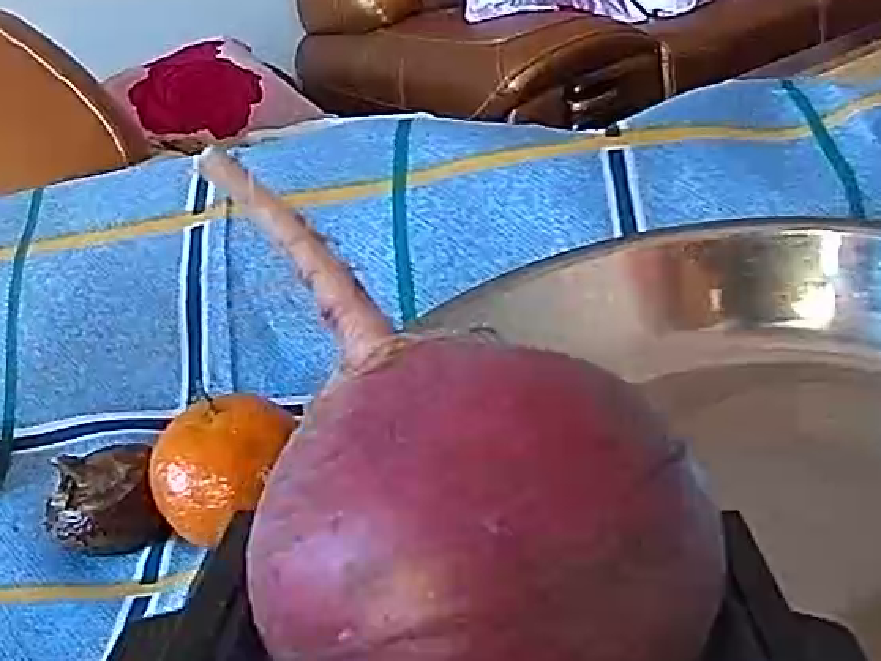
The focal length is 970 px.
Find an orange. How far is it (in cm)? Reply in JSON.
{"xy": [218, 453], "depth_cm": 25.2}
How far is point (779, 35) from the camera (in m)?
2.45
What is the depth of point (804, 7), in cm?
254.4
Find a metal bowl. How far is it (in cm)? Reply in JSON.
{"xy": [832, 368], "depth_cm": 29.0}
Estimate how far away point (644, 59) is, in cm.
220.3
